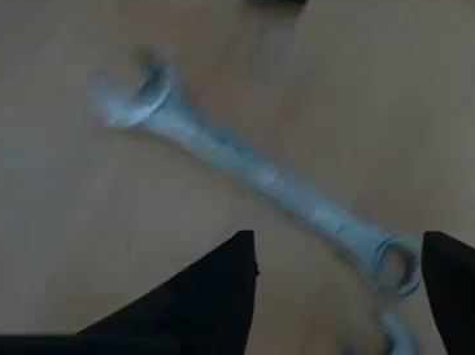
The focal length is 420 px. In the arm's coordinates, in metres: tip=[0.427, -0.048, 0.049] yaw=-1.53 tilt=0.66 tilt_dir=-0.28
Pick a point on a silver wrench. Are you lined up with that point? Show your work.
Silver wrench: at (155, 109)
Where the gripper would land if it went straight down: (292, 260)
Gap right in the image: about -0.054 m
Gap up in the image: about 0.054 m
Image right, in the arm's axes = (cos(yaw), sin(yaw)) = (cos(-1.53), sin(-1.53)) = (0.041, -0.999)
Image up, in the arm's axes = (-sin(yaw), cos(yaw)) = (0.999, 0.041)
Move = gap right * image right + gap up * image up = -0.054 * (0.041, -0.999) + 0.054 * (0.999, 0.041) = (0.052, 0.056) m
New position = tip + move = (0.427, -0.048) + (0.052, 0.056) = (0.479, 0.008) m
Distance to move = sqrt(0.052^2 + 0.056^2) = 0.076 m
Lined up (within 0.02 m)? 0.076 >= 0.02, so no
